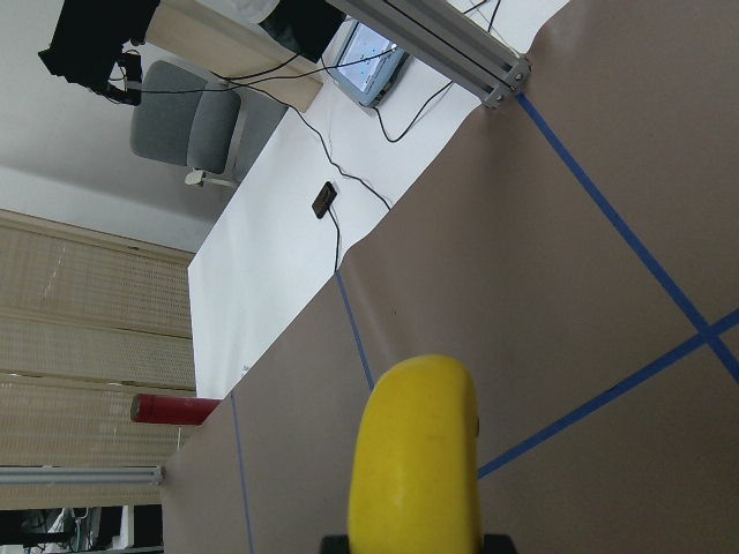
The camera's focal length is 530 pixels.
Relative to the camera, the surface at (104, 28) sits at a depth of 41.5 in.
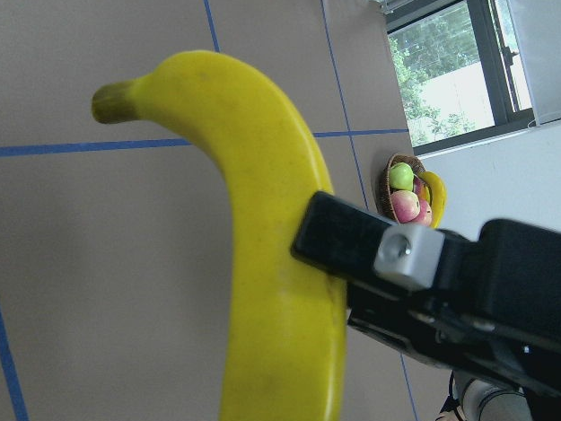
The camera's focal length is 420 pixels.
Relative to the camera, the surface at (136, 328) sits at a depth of 19.8 in.
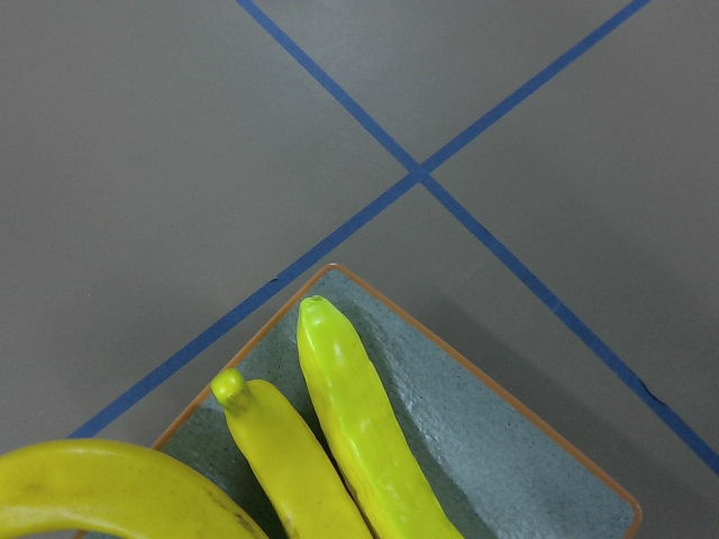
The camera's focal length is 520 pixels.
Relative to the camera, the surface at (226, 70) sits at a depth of 16.5 in.
